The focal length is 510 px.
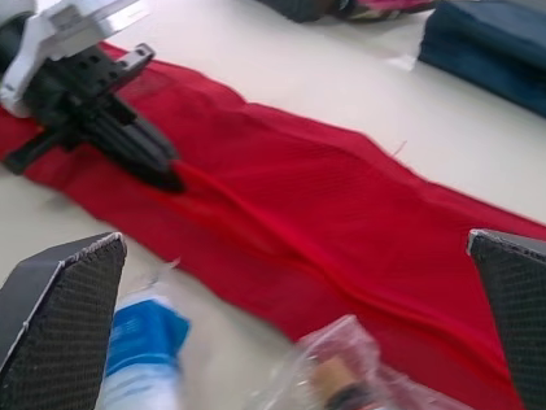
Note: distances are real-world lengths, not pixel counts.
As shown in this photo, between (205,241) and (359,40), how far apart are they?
38.2cm

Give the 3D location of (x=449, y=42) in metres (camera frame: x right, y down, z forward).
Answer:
(0.178, -0.165, 0.525)

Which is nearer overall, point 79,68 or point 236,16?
point 79,68

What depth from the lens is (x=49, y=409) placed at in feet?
0.211

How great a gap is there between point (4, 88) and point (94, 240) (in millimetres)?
255

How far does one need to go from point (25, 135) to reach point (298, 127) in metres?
0.199

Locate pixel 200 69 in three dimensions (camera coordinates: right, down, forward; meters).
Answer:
(-0.069, -0.128, 0.477)

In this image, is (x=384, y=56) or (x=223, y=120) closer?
(x=223, y=120)

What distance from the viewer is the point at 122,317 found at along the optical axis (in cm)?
21.4

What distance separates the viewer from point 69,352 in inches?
2.82

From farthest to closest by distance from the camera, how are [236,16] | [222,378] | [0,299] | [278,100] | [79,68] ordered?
[236,16]
[278,100]
[79,68]
[222,378]
[0,299]

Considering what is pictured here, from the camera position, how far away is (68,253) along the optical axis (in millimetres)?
79

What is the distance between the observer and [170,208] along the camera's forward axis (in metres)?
0.307

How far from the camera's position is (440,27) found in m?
0.528

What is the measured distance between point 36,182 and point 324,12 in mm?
408

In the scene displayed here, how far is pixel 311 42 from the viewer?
22.12 inches

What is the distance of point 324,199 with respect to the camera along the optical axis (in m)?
0.323

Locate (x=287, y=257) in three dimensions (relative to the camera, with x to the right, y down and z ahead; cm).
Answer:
(0.7, 2.9, 28.1)

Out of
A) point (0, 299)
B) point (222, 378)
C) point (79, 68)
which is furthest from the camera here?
point (79, 68)

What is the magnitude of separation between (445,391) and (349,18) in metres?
0.494

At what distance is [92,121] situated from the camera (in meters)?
0.312

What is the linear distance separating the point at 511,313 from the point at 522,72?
0.455 meters

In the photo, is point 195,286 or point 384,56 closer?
point 195,286
